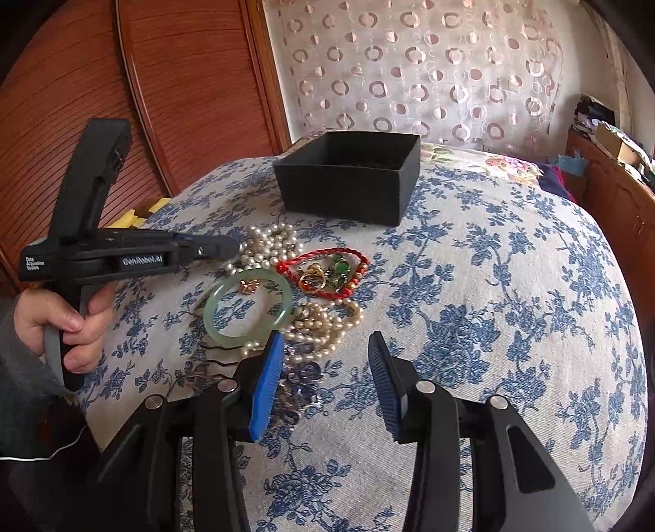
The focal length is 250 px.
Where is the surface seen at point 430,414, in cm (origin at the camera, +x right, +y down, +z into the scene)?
(3.1, 4.2, 6.3)

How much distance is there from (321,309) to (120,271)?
130 mm

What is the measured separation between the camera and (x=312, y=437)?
4.49 inches

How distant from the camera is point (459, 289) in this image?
0.542 ft

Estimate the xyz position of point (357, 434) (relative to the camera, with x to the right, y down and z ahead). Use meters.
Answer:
(0.017, 0.082, 0.112)

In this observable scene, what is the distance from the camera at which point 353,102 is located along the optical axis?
1.747 metres

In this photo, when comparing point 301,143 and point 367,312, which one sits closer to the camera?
point 367,312

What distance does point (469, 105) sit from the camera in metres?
1.355

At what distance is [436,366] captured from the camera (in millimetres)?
130

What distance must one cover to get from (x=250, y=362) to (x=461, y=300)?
142mm

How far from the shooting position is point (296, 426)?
0.119 m

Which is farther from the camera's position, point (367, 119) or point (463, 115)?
point (367, 119)

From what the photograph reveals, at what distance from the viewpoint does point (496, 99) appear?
3.928 feet

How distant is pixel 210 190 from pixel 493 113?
2047 millimetres

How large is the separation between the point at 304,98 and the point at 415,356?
240.5 cm

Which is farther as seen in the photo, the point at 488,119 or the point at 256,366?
the point at 488,119

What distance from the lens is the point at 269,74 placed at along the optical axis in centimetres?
164.1

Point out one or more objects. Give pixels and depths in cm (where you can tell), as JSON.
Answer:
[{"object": "white pearl necklace", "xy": [270, 246]}, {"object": "beige pearls", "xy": [324, 323], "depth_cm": 15.8}, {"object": "wooden headboard", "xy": [123, 102]}]
